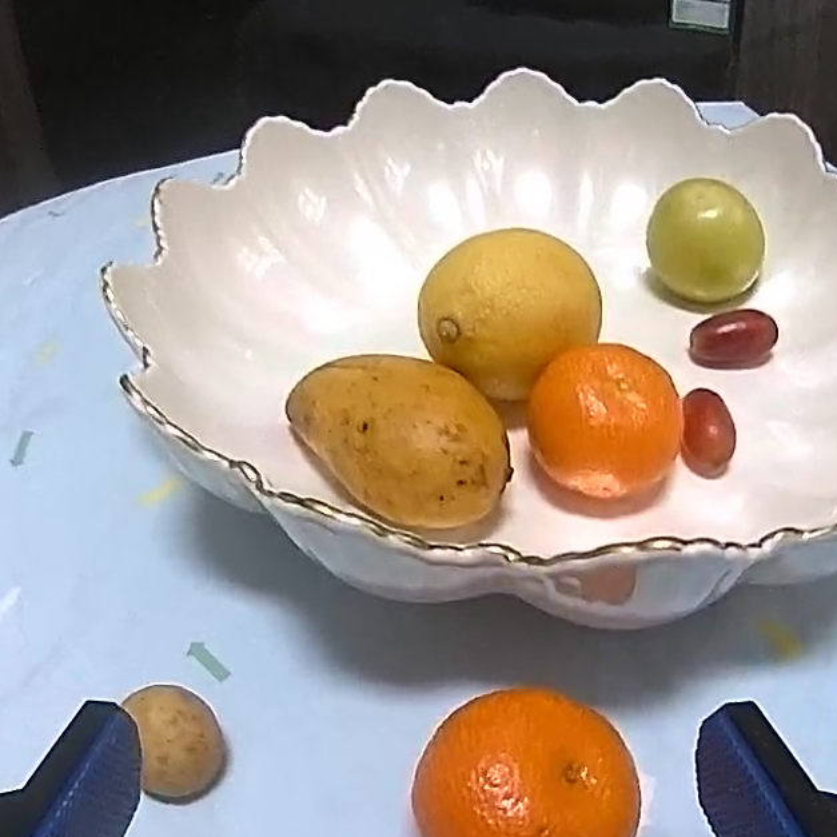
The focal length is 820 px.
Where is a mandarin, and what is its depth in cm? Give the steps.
Position in the image: (605, 422)
Edges: (604, 343), (604, 503)
Size in pixels = 503 - 343 = 160 px
Real size ≈ 4.5 cm
Distance from the camera = focal length * real size / size in pixels = 820 * 4.5 / 160 = 23.1 cm
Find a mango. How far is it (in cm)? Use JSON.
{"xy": [402, 439], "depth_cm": 20.7}
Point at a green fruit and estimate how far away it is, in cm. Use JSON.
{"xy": [705, 239], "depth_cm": 28.3}
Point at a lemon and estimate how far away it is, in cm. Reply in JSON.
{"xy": [509, 313], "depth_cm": 22.6}
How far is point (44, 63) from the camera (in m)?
0.59
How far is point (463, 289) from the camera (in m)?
0.23
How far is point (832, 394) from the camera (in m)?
0.25
